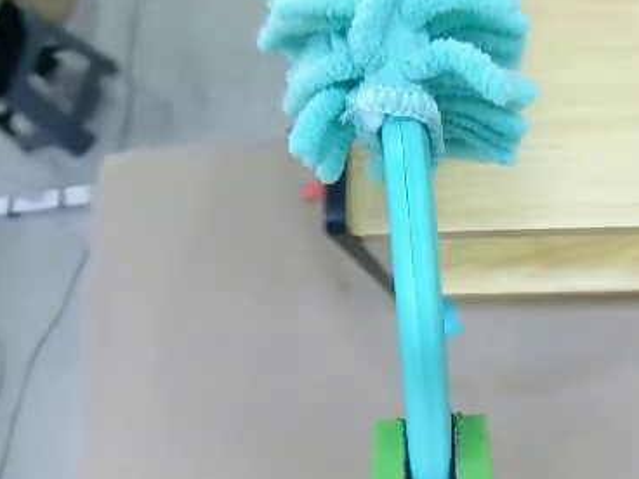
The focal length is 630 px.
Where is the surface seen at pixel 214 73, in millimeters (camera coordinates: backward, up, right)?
(-1880, 510, -329)

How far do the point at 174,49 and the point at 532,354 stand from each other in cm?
170.4

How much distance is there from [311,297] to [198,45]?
59.13 inches

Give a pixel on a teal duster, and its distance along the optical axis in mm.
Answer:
[391, 4], 125 mm

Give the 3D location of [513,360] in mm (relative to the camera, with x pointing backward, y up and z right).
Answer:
(-571, -114, 184)

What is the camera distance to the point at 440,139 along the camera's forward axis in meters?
0.128

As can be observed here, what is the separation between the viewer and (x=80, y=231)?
1.844 m

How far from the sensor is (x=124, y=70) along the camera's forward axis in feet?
6.510

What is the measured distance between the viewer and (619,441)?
524 millimetres

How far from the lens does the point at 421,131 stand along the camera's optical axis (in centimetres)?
12.5

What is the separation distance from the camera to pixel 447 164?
11.02 inches

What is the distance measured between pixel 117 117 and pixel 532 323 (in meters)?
1.679

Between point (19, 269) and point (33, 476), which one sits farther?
point (19, 269)

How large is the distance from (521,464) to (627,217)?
1.223 ft

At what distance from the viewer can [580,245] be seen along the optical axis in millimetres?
425

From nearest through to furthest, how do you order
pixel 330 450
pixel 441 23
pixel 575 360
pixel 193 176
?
pixel 441 23
pixel 575 360
pixel 330 450
pixel 193 176

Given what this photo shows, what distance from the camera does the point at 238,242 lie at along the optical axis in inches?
26.77

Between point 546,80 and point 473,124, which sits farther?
point 546,80
